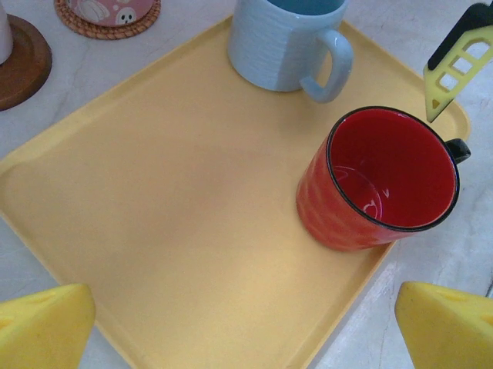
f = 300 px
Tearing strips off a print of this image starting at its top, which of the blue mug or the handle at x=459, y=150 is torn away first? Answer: the blue mug
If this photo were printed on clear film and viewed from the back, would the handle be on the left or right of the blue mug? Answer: left
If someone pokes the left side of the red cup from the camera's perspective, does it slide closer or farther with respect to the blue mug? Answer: farther
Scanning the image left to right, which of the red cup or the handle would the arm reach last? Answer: the handle
